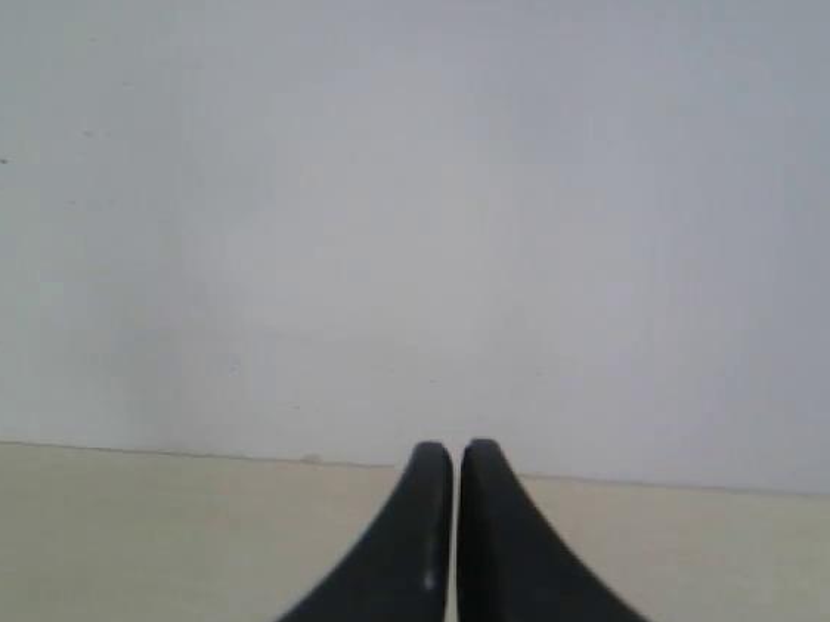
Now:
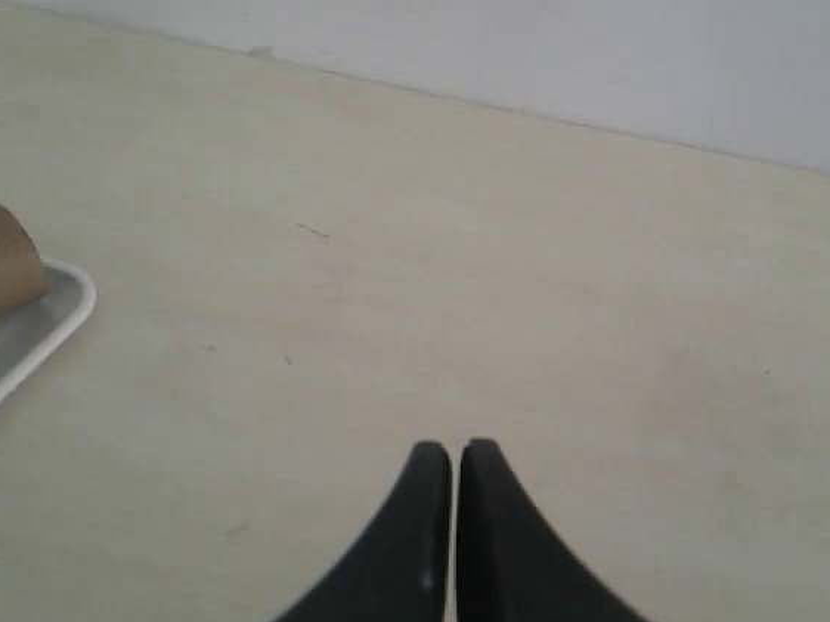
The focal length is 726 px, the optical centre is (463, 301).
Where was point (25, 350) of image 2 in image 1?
out of view
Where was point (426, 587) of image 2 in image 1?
on the gripper
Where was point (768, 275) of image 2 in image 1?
out of view
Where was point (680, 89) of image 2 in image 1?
[671, 451]
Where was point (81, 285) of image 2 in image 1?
out of view
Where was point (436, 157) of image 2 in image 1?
hidden
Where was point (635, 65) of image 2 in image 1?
[628, 438]
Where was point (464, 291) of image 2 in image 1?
out of view
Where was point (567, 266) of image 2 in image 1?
out of view
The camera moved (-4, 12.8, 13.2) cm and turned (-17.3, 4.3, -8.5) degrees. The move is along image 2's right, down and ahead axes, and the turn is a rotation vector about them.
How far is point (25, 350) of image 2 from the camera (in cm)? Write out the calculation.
Match in image 1: out of view, so can't triangulate
Estimated depth ≈ 35.6 cm
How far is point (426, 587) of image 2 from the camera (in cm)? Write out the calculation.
Match in image 1: it moves with the camera, so can't triangulate
Estimated depth ≈ 7.5 cm
